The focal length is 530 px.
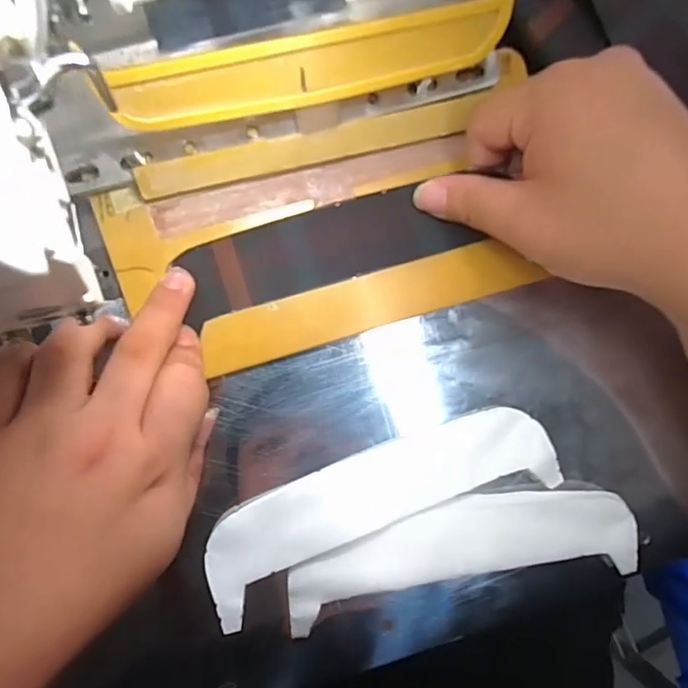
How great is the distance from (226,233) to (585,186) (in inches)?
6.46

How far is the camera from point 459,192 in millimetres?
266

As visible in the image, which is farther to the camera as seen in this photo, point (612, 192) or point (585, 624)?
point (585, 624)

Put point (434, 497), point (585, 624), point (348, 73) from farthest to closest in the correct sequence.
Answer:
point (585, 624)
point (434, 497)
point (348, 73)

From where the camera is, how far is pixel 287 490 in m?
0.28

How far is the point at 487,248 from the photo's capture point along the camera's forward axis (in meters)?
0.28

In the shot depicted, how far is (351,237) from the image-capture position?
11.27 inches

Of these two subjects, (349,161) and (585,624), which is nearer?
(349,161)

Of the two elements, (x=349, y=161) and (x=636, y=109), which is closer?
(x=636, y=109)

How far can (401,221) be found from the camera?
0.944ft

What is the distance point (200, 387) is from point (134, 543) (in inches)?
2.81

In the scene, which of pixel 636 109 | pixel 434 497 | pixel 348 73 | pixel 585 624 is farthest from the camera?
pixel 585 624

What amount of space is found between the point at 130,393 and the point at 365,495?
5.16 inches

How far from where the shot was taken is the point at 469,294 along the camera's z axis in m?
0.28

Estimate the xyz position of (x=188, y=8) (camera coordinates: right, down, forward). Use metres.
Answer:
(-0.081, -0.174, 0.302)

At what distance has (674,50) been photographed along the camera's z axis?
11.85 inches

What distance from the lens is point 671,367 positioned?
29.1 cm

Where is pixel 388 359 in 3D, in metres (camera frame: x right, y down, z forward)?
(0.024, 0.010, 0.290)

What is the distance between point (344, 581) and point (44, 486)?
15.4 cm

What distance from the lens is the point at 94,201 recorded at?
0.861 ft

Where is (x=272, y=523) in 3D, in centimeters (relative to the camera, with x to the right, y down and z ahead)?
(-3.8, 9.5, 27.1)

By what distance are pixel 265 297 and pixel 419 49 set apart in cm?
13.4

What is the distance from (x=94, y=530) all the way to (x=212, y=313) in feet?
0.38
